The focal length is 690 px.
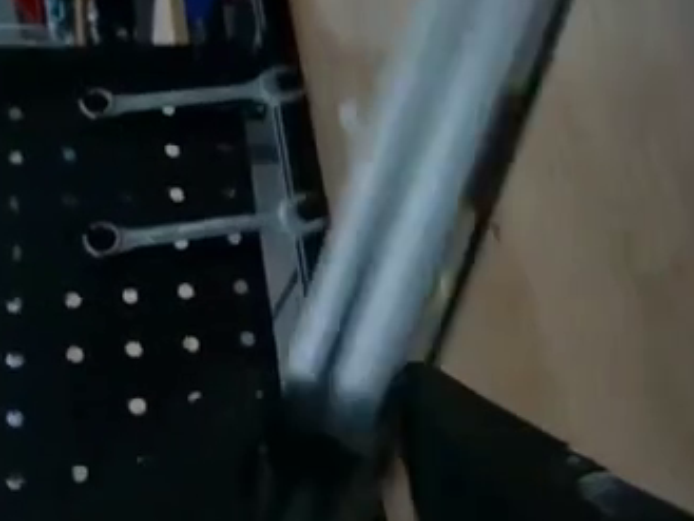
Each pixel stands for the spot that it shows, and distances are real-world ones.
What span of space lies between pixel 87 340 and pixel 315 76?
21.2cm

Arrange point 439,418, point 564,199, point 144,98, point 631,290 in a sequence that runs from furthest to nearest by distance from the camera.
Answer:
point 144,98
point 564,199
point 631,290
point 439,418

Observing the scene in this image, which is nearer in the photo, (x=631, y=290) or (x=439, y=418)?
(x=439, y=418)

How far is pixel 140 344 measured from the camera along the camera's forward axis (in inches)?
14.72

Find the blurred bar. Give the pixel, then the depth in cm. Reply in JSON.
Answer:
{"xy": [410, 209], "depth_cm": 9.9}

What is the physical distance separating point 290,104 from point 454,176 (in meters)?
0.36

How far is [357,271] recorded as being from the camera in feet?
0.33

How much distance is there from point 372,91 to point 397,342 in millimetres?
259

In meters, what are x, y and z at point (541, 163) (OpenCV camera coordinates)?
(0.059, -0.030, 0.217)

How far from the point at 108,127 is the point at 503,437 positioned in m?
0.40

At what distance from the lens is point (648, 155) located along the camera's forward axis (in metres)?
0.18

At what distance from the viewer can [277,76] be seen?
0.44m

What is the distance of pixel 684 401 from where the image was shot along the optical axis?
0.555 feet

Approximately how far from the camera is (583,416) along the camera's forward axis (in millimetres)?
204

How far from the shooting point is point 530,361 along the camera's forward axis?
0.748ft

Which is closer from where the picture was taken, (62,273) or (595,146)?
(595,146)

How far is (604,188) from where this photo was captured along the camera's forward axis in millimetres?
191

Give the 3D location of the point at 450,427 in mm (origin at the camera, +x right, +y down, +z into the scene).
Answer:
(13, 21, 89)
